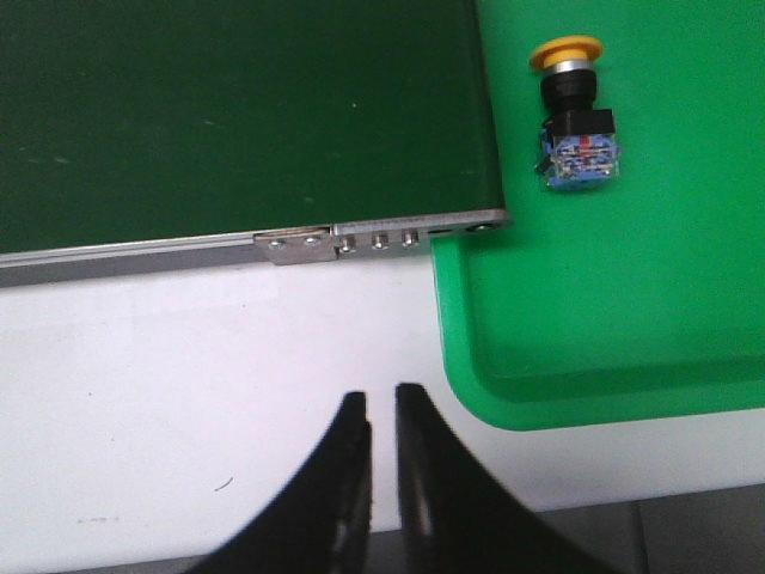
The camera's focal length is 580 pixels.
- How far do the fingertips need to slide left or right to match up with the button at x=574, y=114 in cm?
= right 9.8
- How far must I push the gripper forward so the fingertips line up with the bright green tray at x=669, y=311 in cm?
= 18.2
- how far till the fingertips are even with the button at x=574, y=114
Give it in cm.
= 20.9
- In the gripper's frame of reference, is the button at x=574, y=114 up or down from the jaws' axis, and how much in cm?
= up 4.2
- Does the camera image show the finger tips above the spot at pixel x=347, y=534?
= yes
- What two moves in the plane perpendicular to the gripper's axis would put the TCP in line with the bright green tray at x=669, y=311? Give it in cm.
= right 15.0; down 5.6
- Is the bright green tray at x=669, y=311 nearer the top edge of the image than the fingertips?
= yes
